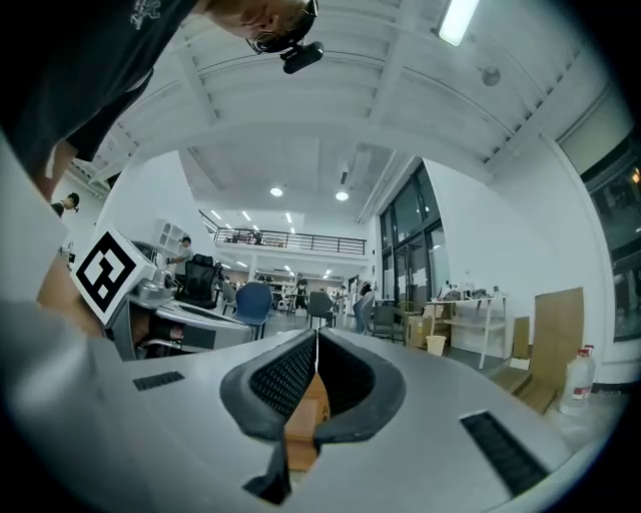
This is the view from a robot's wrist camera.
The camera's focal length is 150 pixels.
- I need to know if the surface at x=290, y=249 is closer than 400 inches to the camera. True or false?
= true
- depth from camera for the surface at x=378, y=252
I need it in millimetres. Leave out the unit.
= 5912
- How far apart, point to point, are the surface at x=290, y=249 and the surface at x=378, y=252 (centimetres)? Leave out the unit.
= 374.0
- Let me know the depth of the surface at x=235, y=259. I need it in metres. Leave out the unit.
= 6.575
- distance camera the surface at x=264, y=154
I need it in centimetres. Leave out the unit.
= 471.6
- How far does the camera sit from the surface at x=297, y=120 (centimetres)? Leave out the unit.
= 120.0
